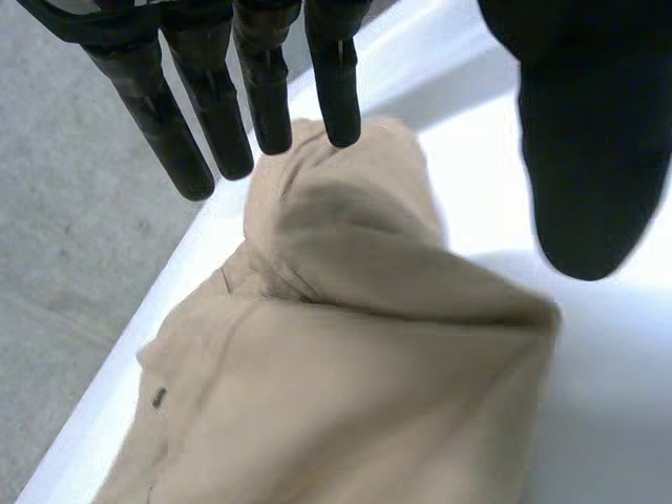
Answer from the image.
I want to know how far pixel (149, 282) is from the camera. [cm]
I'd say 76.4 cm.

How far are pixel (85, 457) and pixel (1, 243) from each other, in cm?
The distance is about 35.6 cm.

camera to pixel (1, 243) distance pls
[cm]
It's 63.2 cm away.

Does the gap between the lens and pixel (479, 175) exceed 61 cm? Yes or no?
no

